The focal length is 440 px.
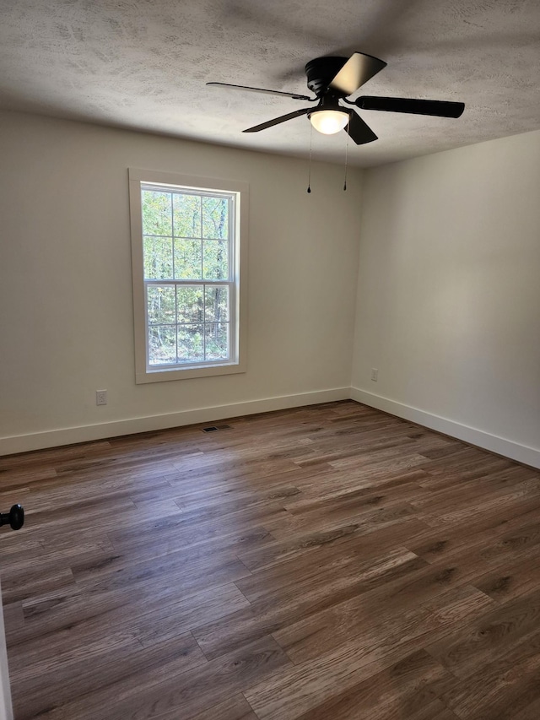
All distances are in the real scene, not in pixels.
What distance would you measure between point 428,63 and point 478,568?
2.56 m

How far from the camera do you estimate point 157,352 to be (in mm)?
3961

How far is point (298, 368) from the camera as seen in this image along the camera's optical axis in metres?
4.70

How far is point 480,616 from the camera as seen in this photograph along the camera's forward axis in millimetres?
1874

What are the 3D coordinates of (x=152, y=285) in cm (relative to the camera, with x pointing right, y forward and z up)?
(-103, 381, 65)

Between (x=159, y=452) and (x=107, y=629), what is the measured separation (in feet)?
5.83

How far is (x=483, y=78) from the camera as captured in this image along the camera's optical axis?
234cm

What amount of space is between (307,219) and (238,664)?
3.85 m

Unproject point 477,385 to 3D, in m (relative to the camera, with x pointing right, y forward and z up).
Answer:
(1.77, 3.72, -0.22)

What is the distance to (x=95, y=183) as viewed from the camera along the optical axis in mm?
3383

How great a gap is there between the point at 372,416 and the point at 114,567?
10.0 ft

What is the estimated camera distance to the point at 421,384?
4246 millimetres

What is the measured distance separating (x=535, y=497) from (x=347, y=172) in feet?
11.5

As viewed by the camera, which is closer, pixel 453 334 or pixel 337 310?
pixel 453 334

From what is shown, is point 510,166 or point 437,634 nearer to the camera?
point 437,634

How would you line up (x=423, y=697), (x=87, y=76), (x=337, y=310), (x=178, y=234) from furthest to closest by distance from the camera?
(x=337, y=310)
(x=178, y=234)
(x=87, y=76)
(x=423, y=697)

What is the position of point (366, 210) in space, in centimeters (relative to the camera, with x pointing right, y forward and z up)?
(105, 473, 162)

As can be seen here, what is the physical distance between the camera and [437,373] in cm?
407

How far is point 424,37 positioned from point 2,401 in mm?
3475

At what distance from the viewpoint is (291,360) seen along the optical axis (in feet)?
15.2

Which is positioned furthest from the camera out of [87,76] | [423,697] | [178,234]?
[178,234]

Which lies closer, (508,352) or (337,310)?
(508,352)

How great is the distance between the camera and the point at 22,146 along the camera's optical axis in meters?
3.09
